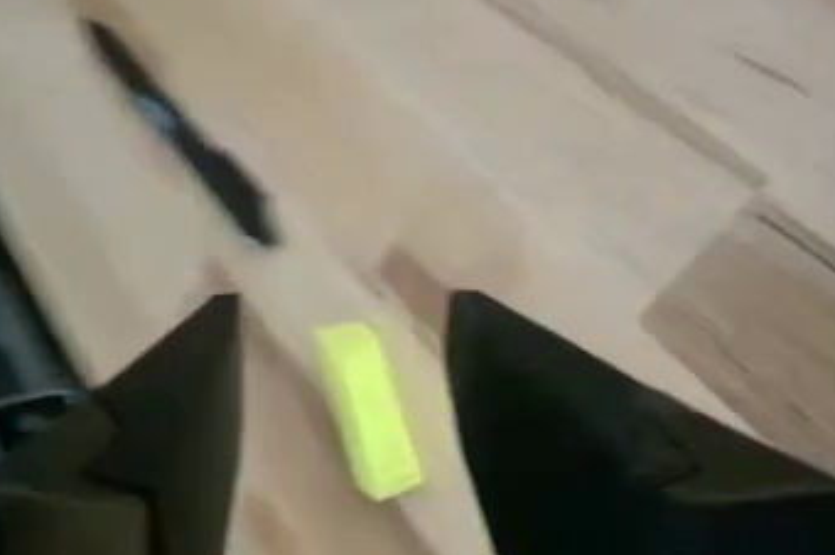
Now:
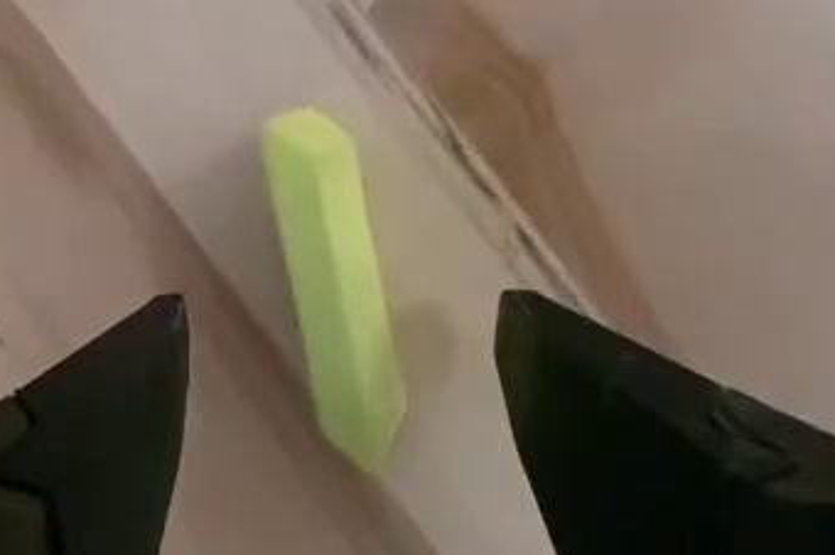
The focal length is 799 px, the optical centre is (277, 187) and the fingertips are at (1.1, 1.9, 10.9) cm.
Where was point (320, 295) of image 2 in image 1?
[349, 409]
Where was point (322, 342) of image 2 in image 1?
[351, 433]
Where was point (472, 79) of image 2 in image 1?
[425, 300]
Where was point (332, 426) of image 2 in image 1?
[359, 476]
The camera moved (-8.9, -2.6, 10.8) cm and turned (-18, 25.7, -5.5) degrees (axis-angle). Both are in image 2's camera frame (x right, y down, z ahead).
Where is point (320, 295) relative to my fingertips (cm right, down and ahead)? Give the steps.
Match in image 1: (349, 409)
Lens distortion: small
Without the rotation = (349, 409) rotated by (18, -25.7, 5.5) degrees = (-31, 143)
Parallax in x = -31 - 320 = -351 px
Pixels from centre = -31 - 277 = -308 px
Depth = (focal length * move right - pixels from centre * move ahead) / parallax = (799 * (-8.9) - (-308) * 10.8) / (-351) = (-7111.1 - (-3326.4)) / (-351) = -3784.7 / (-351) = 10.8 cm
Right of the camera = (x - centre x) * depth / focal length = (320 - 277) * 10.8 / 799 = 0.6 cm
Down from the camera = (y - centre y) * depth / focal length = (295 - 187) * 10.8 / 799 = 1.5 cm
From the fingertips = (right, down, depth) - fingertips = (0.6, 1.5, 10.8) - (1.1, 1.9, 10.9) = (-0.5, -0.4, -0.1) cm
Between the fingers? yes
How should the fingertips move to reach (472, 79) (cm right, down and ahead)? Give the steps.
Match in image 1: (425, 300)
Lens distortion: small
Without the rotation = (425, 300) rotated by (18, -25.7, 5.5) degrees = (58, 39)
Parallax in x = 58 - 472 = -414 px
Pixels from centre = 58 - 277 = -219 px
Depth = (focal length * move right - pixels from centre * move ahead) / parallax = (799 * (-8.9) - (-219) * 10.8) / (-414) = (-7111.1 - (-2365.2)) / (-414) = -4745.9 / (-414) = 11.5 cm
Right of the camera = (x - centre x) * depth / focal length = (472 - 277) * 11.5 / 799 = 2.8 cm
Down from the camera = (y - centre y) * depth / focal length = (79 - 187) * 11.5 / 799 = -1.6 cm
From the fingertips = (right, down, depth) - fingertips = (2.8, -1.6, 11.5) - (1.1, 1.9, 10.9) = (1.7, -3.5, 0.6) cm
Between the fingers? no
